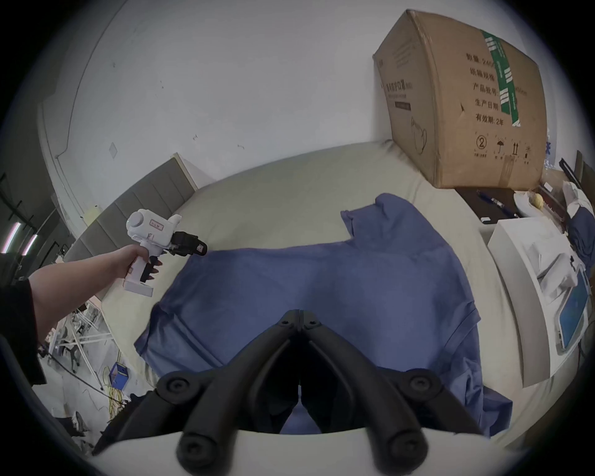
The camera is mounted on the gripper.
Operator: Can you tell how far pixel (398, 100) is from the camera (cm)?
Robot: 48.6 centimetres
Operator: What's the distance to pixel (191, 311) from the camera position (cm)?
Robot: 31.5 centimetres
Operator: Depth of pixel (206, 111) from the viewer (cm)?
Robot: 87.4 centimetres
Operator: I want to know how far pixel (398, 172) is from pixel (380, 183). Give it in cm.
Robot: 10.2 centimetres
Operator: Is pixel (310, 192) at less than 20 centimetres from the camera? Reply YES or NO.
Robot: NO
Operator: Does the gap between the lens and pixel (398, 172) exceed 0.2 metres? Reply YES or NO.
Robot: YES
